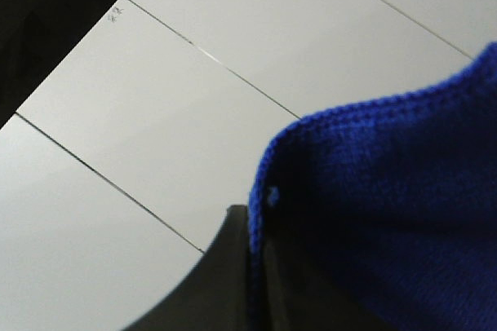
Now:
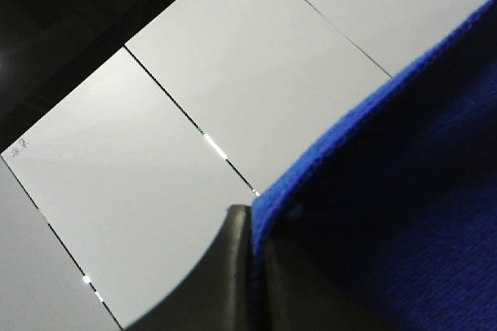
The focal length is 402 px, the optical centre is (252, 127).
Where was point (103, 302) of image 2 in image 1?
out of view
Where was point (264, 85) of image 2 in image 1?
[170, 129]
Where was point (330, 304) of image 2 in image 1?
on the gripper
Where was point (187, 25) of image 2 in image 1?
[81, 83]
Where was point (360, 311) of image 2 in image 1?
on the gripper
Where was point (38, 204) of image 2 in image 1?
out of view
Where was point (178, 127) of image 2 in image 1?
[90, 187]
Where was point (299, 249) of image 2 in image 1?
on the gripper
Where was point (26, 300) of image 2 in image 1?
out of view
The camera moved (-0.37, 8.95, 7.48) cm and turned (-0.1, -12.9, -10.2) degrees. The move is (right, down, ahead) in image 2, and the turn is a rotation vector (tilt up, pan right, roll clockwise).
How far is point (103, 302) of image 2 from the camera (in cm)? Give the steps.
Same point in image 1: out of view, so can't triangulate
Estimated depth ≈ 84.7 cm
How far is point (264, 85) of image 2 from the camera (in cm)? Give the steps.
Same point in image 1: (170, 129)
Lens distortion: small
Without the rotation = (170, 129) rotated by (0.1, 12.9, 10.2) degrees = (262, 122)
Shift in y = 122 - 85 = 37 px
Pixels from centre = 122 - 127 = -5 px
Depth = (focal length * move down - pixels from centre * move ahead) / shift = (402 * 8.95 - (-5) * 7.48) / 37 = (3597.9 - (-37.4)) / 37 = 3635.3 / 37 = 98.3 cm
